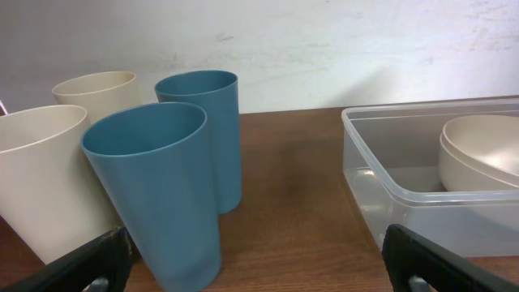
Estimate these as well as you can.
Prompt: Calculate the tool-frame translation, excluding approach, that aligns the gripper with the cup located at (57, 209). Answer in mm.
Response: 176 mm left, 77 mm down

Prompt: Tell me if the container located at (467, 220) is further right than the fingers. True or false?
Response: True

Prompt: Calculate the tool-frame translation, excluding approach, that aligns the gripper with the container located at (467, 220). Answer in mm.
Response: 184 mm right, 88 mm down

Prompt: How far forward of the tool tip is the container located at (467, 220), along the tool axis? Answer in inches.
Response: Roughly 4.3 in

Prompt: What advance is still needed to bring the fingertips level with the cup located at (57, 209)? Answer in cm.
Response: Roughly 10.8 cm

